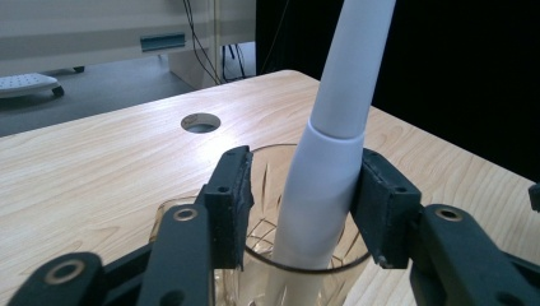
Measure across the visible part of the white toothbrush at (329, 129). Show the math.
Real span ≈ 1.7 cm
Edges: (307, 123), (363, 139)
Apparent span = √((363 - 307)² + (139 - 123)²) = 58 px
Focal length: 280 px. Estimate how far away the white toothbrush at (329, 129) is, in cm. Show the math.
Depth = focal length × real span / apparent span = 280 × 1.7 / 58 = 8.2 cm
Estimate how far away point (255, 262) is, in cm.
8.1
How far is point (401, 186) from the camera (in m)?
0.074
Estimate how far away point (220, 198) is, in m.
0.072
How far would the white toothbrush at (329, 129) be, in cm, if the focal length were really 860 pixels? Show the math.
Depth = focal length × real span / apparent span = 860 × 1.7 / 58 = 25.2 cm
